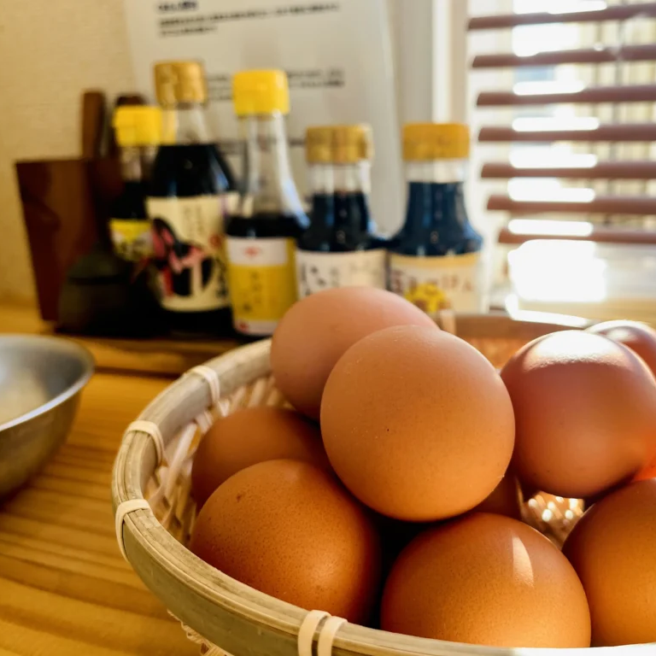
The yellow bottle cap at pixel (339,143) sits 41 centimetres from the camera.
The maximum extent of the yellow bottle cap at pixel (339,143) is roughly 3 centimetres.
